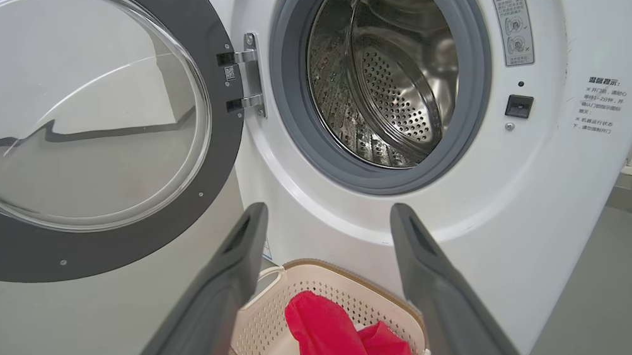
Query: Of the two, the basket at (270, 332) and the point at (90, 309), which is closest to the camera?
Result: The basket at (270, 332).
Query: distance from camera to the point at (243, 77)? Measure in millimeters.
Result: Roughly 538 millimeters.
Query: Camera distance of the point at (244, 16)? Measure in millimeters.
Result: Roughly 522 millimeters.
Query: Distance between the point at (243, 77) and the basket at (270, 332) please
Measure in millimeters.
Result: Roughly 478 millimeters.
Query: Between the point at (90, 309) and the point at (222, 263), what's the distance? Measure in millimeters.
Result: Roughly 869 millimeters.
